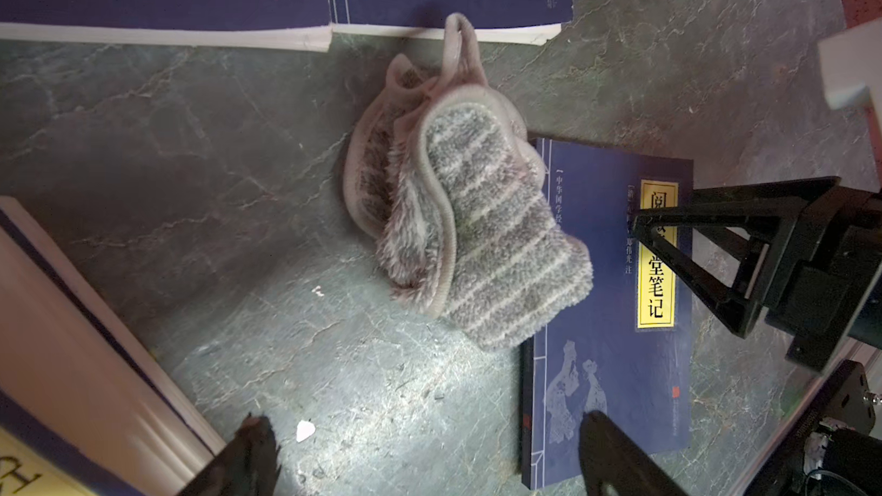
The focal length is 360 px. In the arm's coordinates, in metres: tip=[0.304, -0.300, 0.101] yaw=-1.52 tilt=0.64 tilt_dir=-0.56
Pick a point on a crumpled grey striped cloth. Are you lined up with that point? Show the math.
Crumpled grey striped cloth: at (474, 240)
Spot straight below the gripper: (357, 344)
Gap right in the picture ≈ 0.036 m
Gap up in the picture ≈ 0.047 m
Picture right, in the arm's axes = (cos(yaw), sin(yaw)) = (cos(-1.52), sin(-1.52)) = (0.051, -0.999)
Picture up, in the arm's axes = (-sin(yaw), cos(yaw)) = (0.999, 0.051)
Move = gap right × picture right + gap up × picture up = 0.036 × (0.051, -0.999) + 0.047 × (0.999, 0.051) = (0.049, -0.034) m
Target = tip + move = (0.304, -0.300) + (0.049, -0.034) = (0.353, -0.334) m
Length of the move = √(0.049² + (-0.034)²) = 0.060 m
Lined up (within 0.02 m)? 0.060 ≥ 0.02, so no
